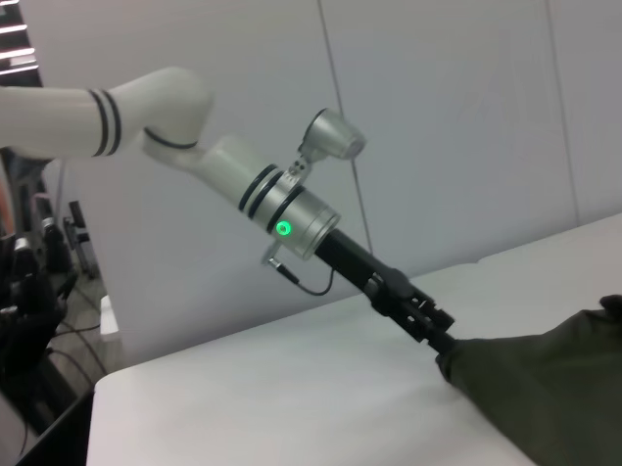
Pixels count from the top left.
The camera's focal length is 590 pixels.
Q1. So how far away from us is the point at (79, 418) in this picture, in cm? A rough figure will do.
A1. approx. 72cm

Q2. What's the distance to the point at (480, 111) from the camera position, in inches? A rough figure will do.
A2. approx. 37in

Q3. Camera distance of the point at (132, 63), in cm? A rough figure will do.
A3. approx. 79cm

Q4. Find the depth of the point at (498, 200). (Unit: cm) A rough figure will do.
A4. approx. 97cm

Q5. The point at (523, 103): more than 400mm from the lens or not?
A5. yes

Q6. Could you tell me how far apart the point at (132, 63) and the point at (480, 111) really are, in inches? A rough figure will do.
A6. approx. 21in

